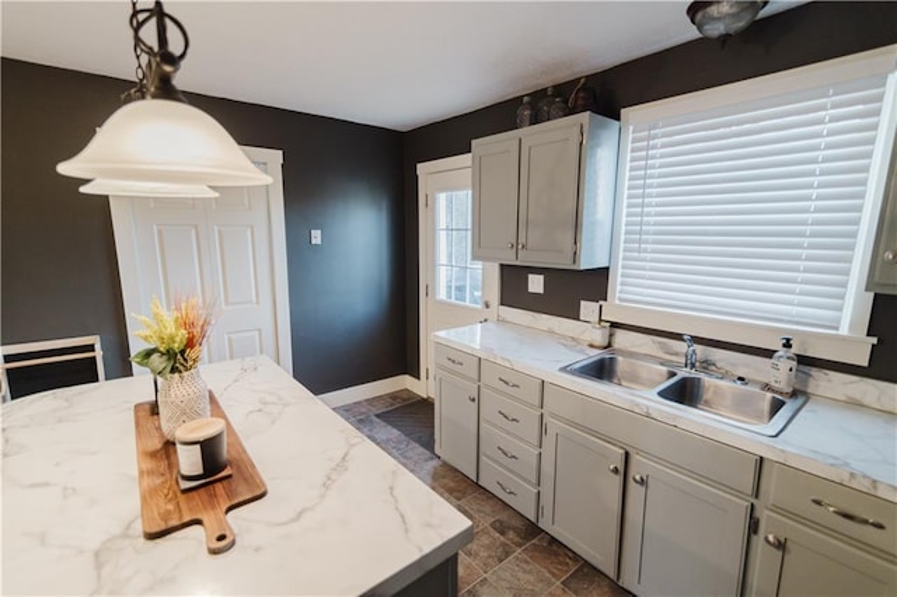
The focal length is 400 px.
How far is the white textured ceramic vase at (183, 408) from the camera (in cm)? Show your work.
Endpoints: (174, 373), (173, 440)
Actual span ≈ 20.2 cm
Apparent span = √((174 − 173)² + (440 − 373)²) = 67 px
Distance = focal length × actual span / apparent span = 400 × 20.2 / 67 = 120.6 cm
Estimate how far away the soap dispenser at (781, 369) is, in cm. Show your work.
Endpoints: (787, 336), (779, 394)
Actual span ≈ 23.7 cm
Apparent span = √((787 − 779)² + (394 − 336)²) = 59 px
Distance = focal length × actual span / apparent span = 400 × 23.7 / 59 = 160.7 cm
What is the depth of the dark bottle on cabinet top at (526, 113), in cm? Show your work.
Endpoints: (526, 95), (526, 127)
Actual span ≈ 18.8 cm
Apparent span = 127 − 95 = 32 px
Distance = focal length × actual span / apparent span = 400 × 18.8 / 32 = 235.0 cm
